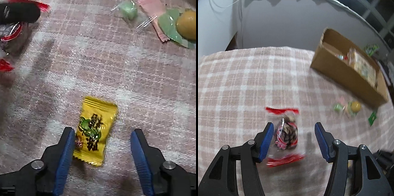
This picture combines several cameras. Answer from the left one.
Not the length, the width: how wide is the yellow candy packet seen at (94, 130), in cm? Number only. 2.4
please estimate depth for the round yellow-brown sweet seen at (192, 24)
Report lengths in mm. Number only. 121
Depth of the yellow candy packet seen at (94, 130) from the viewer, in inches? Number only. 4.6
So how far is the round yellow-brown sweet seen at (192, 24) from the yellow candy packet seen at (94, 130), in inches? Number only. 4.6
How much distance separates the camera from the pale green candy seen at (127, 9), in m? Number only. 0.140
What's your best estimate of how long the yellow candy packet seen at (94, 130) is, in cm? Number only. 4.8
